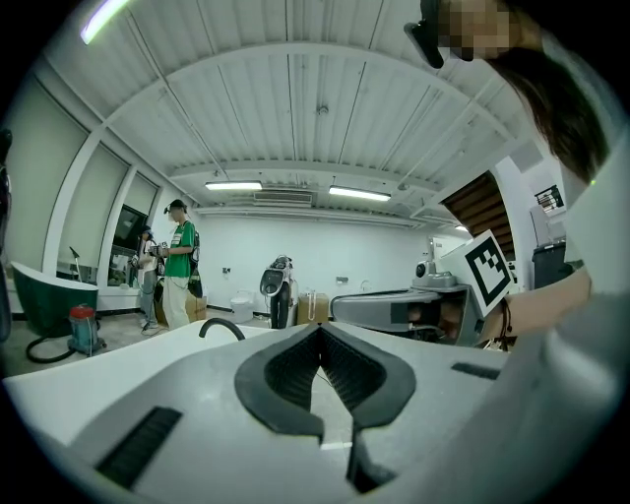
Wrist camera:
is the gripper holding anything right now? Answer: No, the black jaws look empty.
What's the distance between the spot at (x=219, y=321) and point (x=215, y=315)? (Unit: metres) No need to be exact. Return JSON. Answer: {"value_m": 3.3}
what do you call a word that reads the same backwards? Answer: a palindrome
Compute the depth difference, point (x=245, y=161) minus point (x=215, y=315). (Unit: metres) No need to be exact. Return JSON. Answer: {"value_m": -0.5}
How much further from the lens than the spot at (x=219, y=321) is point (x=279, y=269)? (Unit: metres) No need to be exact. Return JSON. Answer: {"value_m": 1.7}
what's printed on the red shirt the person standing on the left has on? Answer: the shirt is green, not red
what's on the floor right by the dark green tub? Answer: A red and grey machine with a black hose, like a shop vacuum, is next to the tub.
